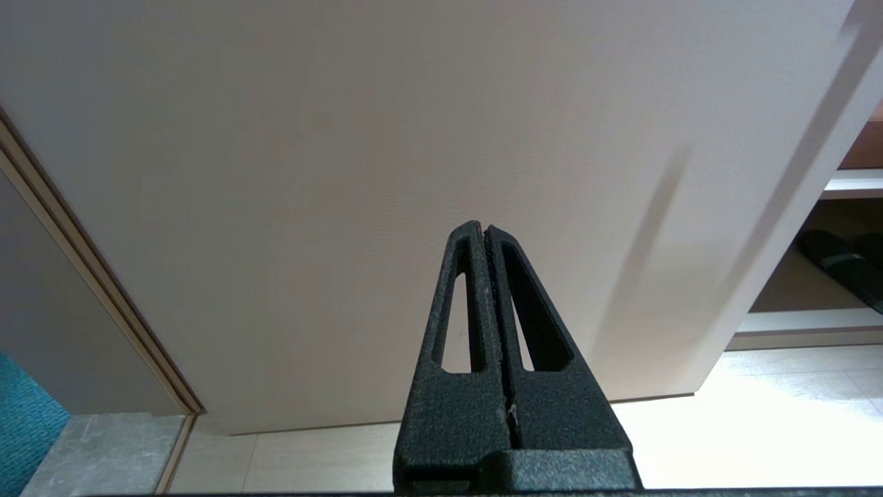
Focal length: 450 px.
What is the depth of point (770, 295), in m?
1.046
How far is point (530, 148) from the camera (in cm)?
51.7
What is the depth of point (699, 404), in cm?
90.0
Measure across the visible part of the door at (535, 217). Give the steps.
Actual span: about 94.7 cm
Endpoints: (78, 217), (804, 217)
Span in pixels = 804 - 78 = 726 px
